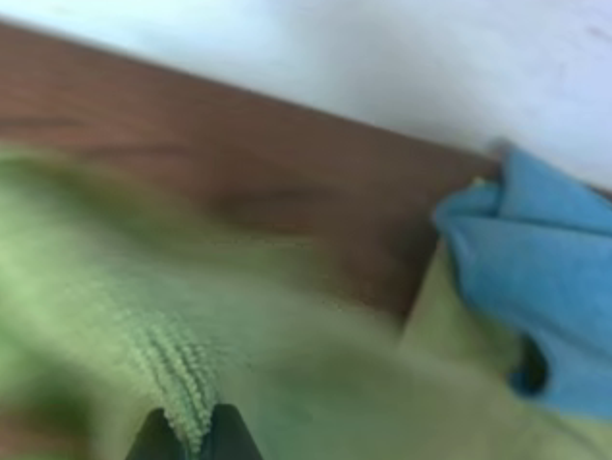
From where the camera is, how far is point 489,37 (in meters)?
0.436

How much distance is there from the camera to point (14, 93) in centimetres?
42.8

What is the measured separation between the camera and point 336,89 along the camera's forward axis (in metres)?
0.498

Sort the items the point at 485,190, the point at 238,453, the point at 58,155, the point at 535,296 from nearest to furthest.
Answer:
the point at 238,453 < the point at 58,155 < the point at 535,296 < the point at 485,190

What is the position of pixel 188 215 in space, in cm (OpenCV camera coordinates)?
(-8.4, -1.0, 44.0)

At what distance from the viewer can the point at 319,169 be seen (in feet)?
1.601

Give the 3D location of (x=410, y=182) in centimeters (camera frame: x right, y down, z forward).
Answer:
(7.8, -3.7, 51.0)

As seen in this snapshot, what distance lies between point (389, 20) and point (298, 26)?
2.40 inches

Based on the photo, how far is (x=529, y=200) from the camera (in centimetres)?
48.4

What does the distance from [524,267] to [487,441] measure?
11.7 centimetres

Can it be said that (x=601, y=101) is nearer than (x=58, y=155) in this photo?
No

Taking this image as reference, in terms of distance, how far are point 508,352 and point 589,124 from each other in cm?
18.0

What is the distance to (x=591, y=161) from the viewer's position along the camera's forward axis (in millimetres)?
544

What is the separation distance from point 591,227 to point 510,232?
61mm

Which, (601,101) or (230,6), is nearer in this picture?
(230,6)

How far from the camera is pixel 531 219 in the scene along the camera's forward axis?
477mm

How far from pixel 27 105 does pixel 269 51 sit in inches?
7.20

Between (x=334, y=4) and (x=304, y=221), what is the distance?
5.92 inches

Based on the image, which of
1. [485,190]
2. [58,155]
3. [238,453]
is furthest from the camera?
[485,190]

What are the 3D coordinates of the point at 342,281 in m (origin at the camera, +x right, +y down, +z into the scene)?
(0.024, 0.036, 0.460)

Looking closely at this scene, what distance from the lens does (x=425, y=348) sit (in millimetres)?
440

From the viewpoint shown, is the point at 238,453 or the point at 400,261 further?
the point at 400,261

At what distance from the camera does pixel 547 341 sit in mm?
437
